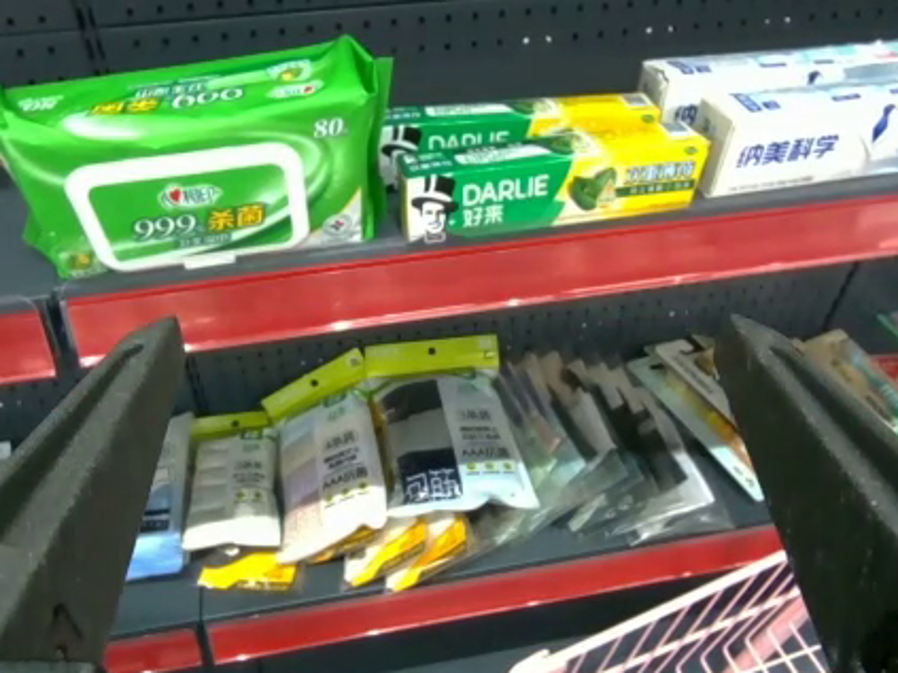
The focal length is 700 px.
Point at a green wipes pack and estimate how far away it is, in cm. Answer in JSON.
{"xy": [194, 164], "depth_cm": 34.9}
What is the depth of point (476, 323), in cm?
93.0
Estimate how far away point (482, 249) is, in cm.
43.8
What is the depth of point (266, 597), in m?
0.781
